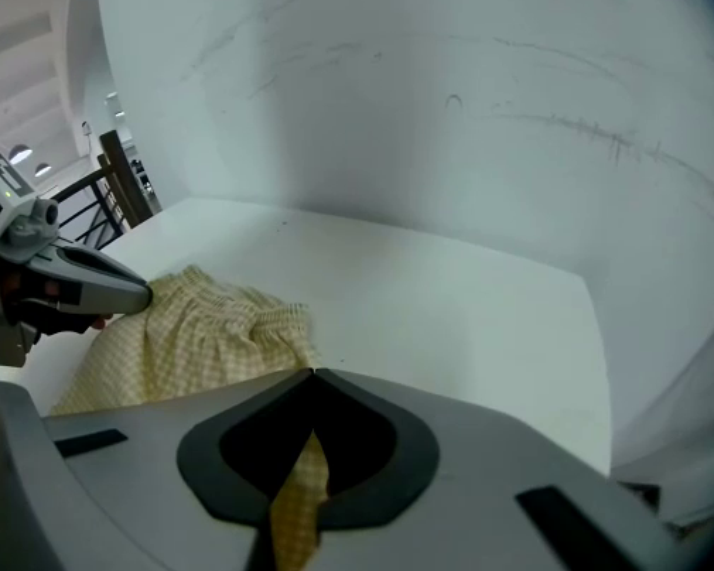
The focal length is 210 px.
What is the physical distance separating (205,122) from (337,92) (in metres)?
0.30

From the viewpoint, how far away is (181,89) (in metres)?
0.23

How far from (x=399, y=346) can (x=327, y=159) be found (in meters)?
0.23

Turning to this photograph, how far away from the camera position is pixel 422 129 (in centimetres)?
18.0

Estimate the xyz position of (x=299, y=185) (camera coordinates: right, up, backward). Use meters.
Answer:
(-0.084, 0.149, -0.288)

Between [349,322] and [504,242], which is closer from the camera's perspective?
[349,322]

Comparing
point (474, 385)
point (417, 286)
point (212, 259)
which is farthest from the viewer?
point (212, 259)

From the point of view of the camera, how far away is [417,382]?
0.13 m

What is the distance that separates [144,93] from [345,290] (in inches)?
30.64

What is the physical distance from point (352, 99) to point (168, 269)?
0.32 metres

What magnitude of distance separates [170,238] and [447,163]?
43.8 centimetres

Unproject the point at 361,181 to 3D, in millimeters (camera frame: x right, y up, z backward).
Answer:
(8, 127, -245)

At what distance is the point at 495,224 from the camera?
0.21m

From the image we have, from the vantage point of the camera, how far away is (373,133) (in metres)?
0.20

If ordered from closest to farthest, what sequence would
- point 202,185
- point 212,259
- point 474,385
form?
point 474,385 → point 212,259 → point 202,185

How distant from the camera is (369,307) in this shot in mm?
175

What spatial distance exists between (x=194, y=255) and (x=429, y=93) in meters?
0.34

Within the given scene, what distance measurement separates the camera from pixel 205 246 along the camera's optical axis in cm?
25.5

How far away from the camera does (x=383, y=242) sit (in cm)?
23.7

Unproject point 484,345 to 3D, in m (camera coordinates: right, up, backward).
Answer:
(0.091, -0.043, -0.145)

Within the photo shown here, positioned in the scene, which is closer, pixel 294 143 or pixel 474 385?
pixel 474 385

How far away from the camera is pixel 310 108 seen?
0.670ft

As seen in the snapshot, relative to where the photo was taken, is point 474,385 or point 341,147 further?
point 341,147
